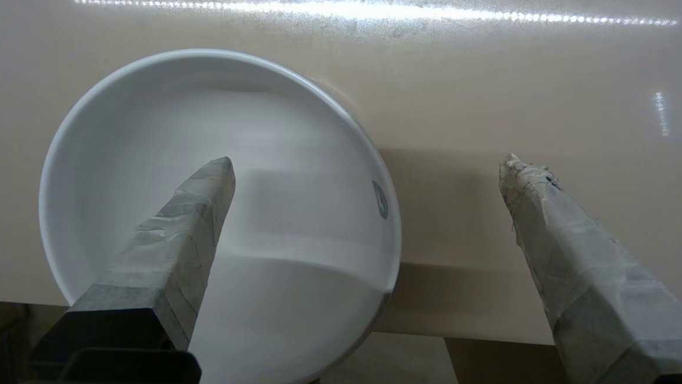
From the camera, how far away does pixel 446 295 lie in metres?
0.186

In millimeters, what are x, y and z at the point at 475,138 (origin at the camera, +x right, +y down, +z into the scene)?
(59, -23, 163)

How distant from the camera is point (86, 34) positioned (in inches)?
6.53

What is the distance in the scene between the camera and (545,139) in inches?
6.35

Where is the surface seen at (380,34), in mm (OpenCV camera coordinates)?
(17, -66, 158)

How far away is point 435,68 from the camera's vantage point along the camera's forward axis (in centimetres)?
15.8

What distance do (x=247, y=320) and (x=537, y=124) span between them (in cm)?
14.8

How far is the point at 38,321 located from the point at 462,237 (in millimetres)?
1615

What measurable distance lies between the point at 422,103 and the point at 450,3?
0.042 meters

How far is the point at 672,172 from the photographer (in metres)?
0.161

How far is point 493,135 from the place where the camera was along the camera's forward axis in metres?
0.162

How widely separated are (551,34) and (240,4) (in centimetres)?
13.1

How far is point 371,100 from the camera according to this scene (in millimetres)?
164

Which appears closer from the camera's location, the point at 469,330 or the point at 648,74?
the point at 648,74

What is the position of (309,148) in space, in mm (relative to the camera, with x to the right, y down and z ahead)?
(-14, -19, 163)

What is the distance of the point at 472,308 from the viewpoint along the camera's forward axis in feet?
0.612

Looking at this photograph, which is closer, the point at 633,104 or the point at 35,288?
the point at 633,104

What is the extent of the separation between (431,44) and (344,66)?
0.123 ft

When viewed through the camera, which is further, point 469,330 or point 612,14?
point 469,330

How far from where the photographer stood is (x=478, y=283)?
0.598 ft

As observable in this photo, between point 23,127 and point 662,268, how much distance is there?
30.7cm
